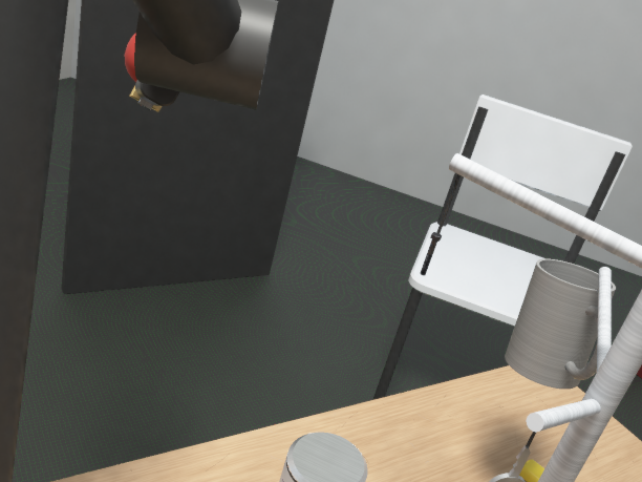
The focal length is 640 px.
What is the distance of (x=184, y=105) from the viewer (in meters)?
1.80

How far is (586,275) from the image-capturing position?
2.101 feet

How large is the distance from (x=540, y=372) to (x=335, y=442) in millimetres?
209

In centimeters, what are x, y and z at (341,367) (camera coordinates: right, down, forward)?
(6.2, 37.9, 191.7)

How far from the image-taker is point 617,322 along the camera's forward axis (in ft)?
8.55

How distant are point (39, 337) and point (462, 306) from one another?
1.11 m

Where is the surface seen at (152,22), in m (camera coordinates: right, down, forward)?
(-0.111, -0.145, 0.432)

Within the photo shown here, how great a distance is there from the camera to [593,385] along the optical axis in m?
0.47

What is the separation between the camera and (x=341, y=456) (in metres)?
0.58

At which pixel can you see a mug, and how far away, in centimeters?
[557, 326], 59.2 centimeters

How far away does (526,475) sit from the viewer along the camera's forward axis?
0.75 m

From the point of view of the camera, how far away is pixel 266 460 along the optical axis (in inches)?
27.47

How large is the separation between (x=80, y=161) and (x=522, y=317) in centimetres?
142.4

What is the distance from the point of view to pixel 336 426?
30.21 inches

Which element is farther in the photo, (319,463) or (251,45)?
(319,463)

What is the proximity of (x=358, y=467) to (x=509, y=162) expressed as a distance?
1341 millimetres
